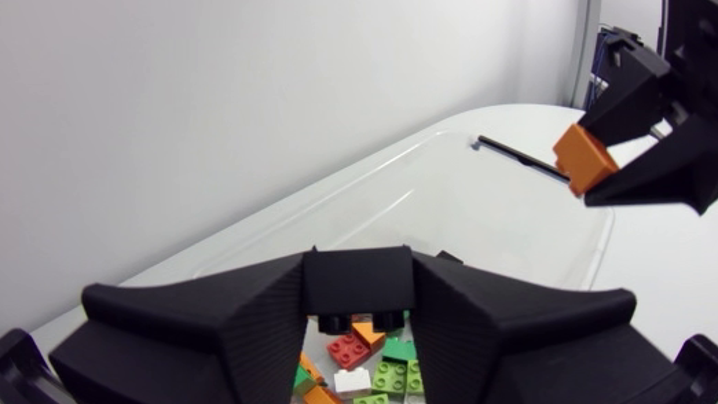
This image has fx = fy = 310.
The point at (310, 195): less than 0.8 metres from camera? Return JSON.
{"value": true}
Which is nearer to the camera, would you say: the point at (227, 117) or the point at (164, 84)? Return JSON.
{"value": "point at (164, 84)"}
In terms of depth, which comes first from the camera: the point at (146, 180) or the point at (312, 122)? Return JSON.
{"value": "point at (146, 180)"}
Depth-wise, the point at (227, 183) or the point at (622, 106): which comes first? Return JSON.
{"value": "point at (622, 106)"}
what's the real distance the point at (310, 195) to the point at (622, 106)
In metres, please. Return JSON.
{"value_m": 0.456}
